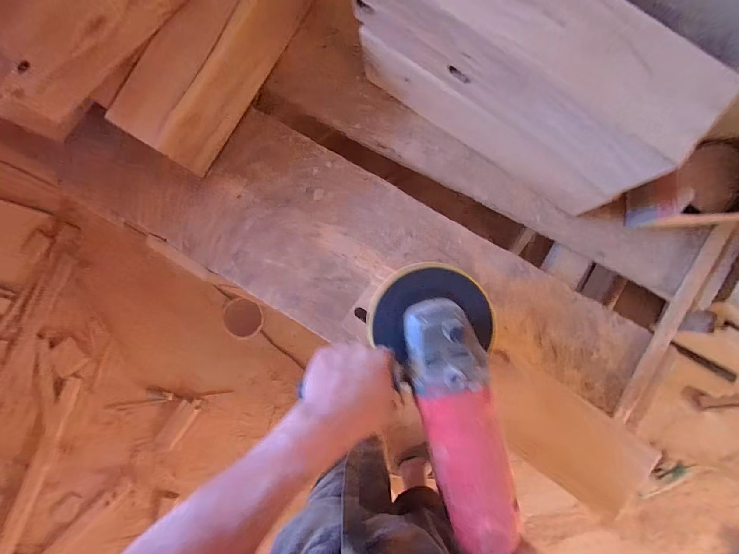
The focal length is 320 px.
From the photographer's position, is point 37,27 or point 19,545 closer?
point 37,27

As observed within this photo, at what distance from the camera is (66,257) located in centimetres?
140.1

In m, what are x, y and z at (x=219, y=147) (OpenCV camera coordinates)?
(-0.286, -0.246, 0.605)

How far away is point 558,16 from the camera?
34.4cm

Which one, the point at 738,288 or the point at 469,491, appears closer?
the point at 469,491

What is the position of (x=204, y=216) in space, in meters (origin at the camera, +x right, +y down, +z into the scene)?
(-0.321, -0.118, 0.617)

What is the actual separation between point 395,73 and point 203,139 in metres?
0.349

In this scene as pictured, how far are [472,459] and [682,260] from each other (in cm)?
52.5

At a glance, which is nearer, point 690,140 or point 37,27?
point 690,140

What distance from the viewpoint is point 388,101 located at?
594 mm

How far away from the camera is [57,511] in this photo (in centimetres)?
136.2

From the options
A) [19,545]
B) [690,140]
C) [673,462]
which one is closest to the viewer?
[690,140]

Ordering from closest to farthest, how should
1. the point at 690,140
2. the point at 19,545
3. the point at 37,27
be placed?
the point at 690,140, the point at 37,27, the point at 19,545

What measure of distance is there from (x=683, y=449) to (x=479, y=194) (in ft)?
4.392

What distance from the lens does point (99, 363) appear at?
1.389m

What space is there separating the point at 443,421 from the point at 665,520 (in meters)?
1.459

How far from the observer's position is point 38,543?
4.430 feet

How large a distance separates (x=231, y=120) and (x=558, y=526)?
1694mm

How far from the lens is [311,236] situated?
59.3cm

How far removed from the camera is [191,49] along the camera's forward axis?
502 millimetres

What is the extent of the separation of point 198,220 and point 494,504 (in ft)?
2.113

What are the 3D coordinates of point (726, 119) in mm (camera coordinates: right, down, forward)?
(520, -230, 463)

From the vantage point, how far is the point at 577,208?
21.15 inches
